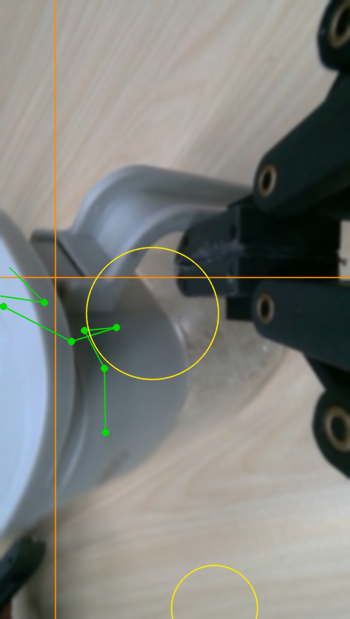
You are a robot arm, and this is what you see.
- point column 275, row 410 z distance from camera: 16.6 cm
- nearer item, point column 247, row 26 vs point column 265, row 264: point column 265, row 264
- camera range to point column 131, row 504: 23.5 cm
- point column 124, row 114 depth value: 21.9 cm
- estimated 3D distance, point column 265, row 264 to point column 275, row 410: 10.8 cm
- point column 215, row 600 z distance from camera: 19.5 cm
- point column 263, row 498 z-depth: 17.3 cm
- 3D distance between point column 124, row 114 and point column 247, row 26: 8.4 cm
